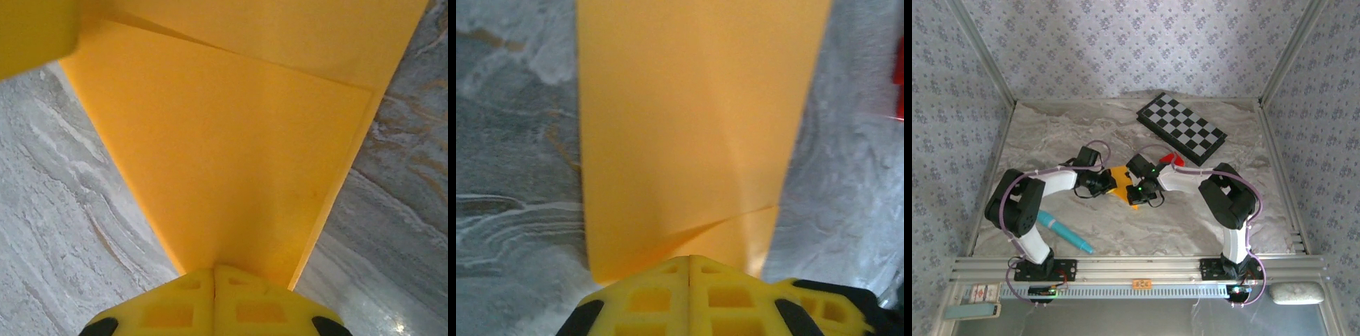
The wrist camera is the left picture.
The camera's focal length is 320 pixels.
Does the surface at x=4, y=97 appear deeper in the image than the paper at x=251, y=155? yep
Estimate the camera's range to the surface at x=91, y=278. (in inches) ~4.6 in
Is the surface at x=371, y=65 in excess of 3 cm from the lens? yep
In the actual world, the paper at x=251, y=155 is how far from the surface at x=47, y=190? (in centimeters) ~8.1 cm
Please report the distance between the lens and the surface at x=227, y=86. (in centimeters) ~7.5 cm
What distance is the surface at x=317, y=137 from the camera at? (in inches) ~2.8 in
